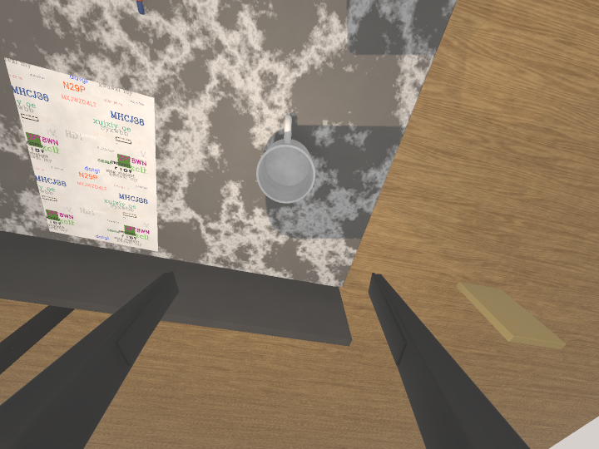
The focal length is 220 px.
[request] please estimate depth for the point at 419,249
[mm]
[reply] 1591 millimeters
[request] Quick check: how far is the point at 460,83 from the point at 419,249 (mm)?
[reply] 1005 millimeters
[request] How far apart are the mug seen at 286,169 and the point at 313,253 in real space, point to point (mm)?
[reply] 191 millimeters
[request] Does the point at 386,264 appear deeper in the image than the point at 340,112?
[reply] yep
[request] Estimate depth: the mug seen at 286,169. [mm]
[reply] 402 millimeters
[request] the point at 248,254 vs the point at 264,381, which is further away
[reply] the point at 264,381
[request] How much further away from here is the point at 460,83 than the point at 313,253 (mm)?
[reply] 663 millimeters
